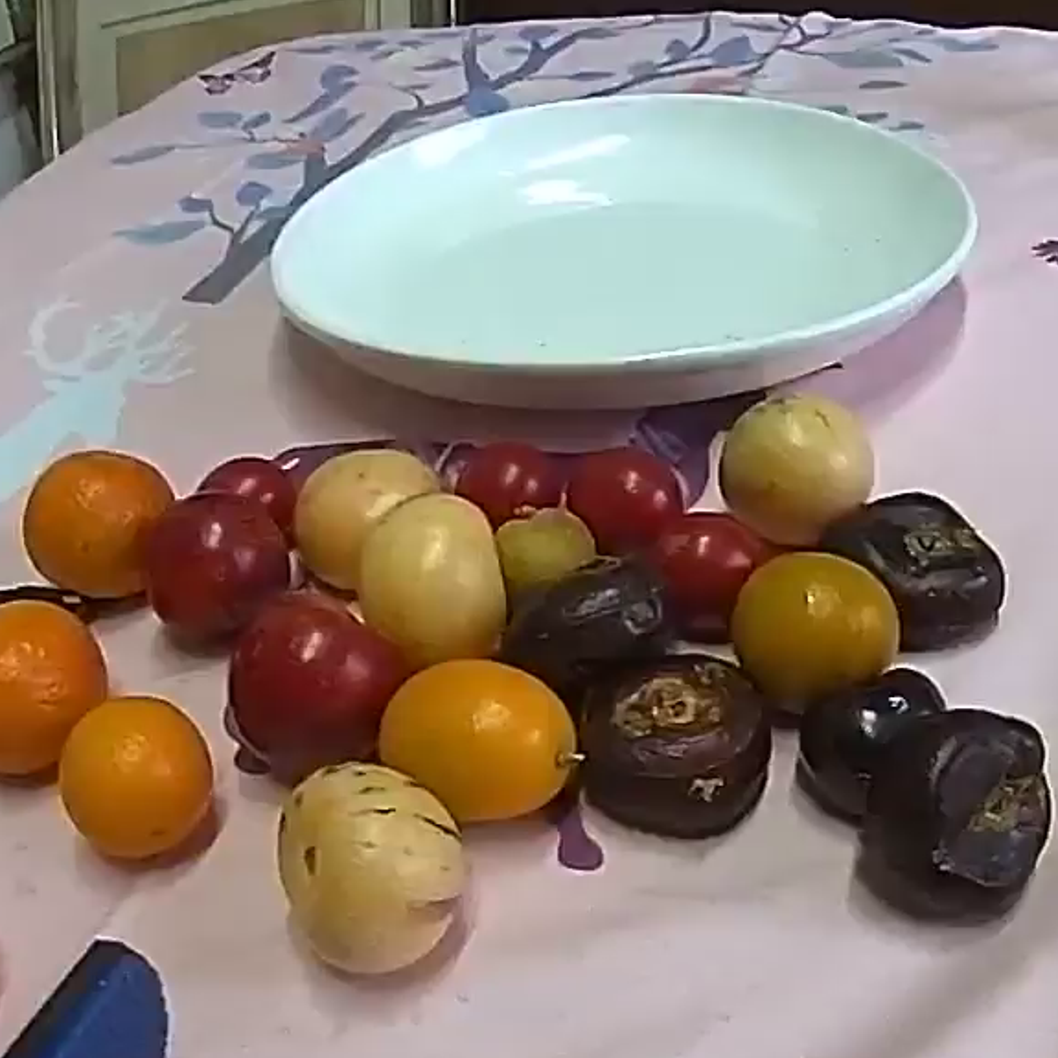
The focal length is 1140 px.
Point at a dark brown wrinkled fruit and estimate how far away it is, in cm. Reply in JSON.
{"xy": [672, 740], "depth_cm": 23.4}
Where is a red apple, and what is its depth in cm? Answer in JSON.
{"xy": [315, 681], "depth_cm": 24.0}
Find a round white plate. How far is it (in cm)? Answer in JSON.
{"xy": [591, 251], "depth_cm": 43.0}
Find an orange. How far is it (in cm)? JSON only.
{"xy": [19, 681], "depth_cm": 24.7}
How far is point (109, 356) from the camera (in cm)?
41.8
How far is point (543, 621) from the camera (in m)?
0.249
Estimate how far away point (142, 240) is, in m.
0.500
